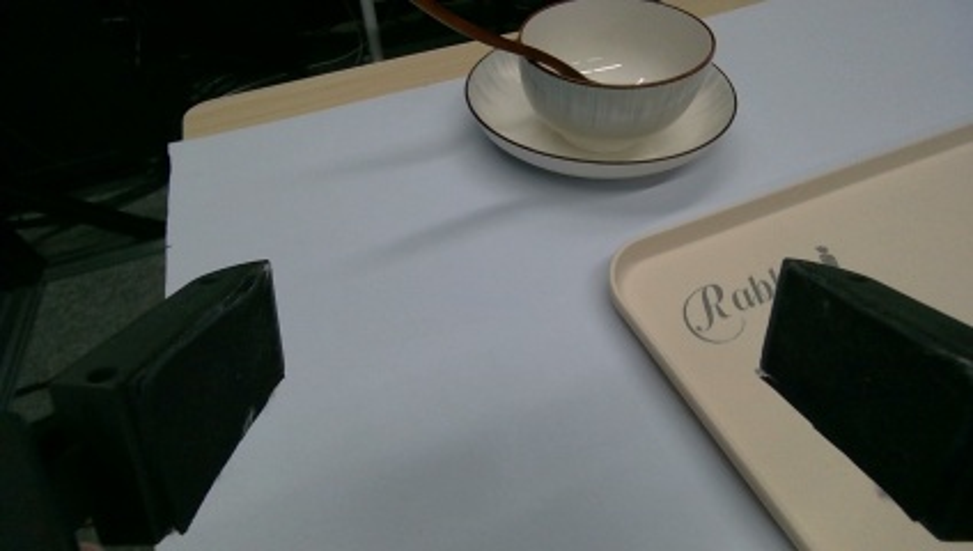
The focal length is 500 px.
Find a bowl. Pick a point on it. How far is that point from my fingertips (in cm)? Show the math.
Where the fingertips would meet: at (531, 284), depth ≈ 11.2 cm
Bowl: at (636, 44), depth ≈ 33.3 cm
Forward = object depth - fingertip depth = 33.3 - 11.2 = 22.1 cm
Right of the fingertips ≈ 9.1 cm
Down from the fingertips ≈ -15.7 cm
Total distance = √(forward² + right² + down²) = √(22.1² + 9.1² + (-15.7)²) = 28.6 cm
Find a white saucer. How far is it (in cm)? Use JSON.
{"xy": [528, 132], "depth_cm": 35.0}
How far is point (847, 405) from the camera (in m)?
0.08
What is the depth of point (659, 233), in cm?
26.8
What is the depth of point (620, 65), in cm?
33.8
